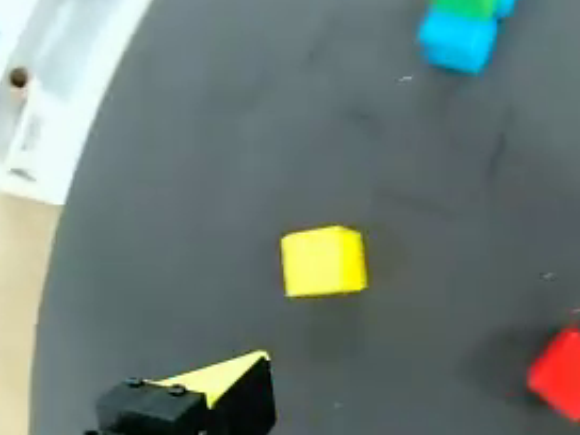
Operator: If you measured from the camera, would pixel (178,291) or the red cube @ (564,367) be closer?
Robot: The red cube @ (564,367)
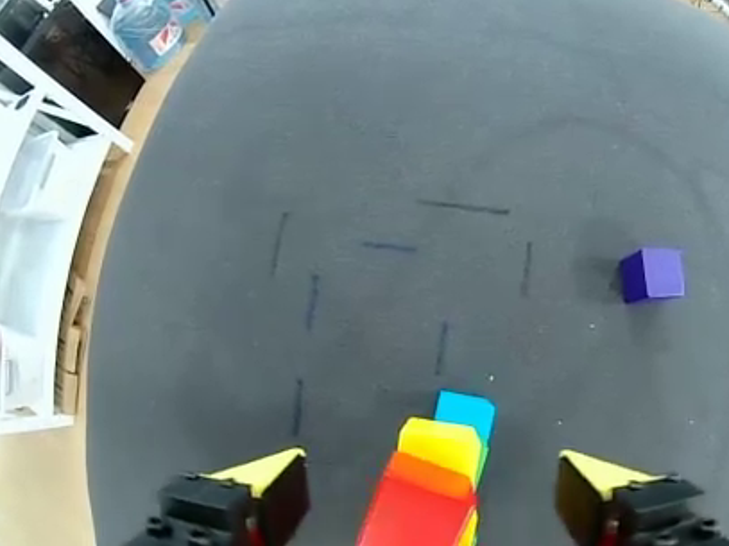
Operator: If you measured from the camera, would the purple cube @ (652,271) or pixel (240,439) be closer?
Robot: The purple cube @ (652,271)
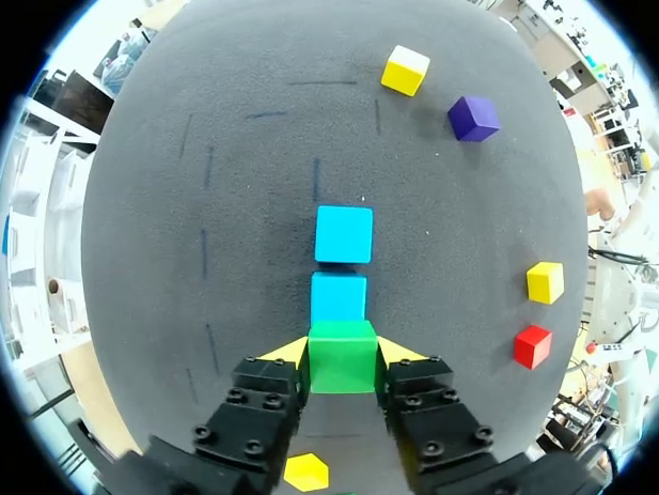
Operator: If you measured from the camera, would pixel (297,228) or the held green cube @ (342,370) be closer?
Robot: The held green cube @ (342,370)
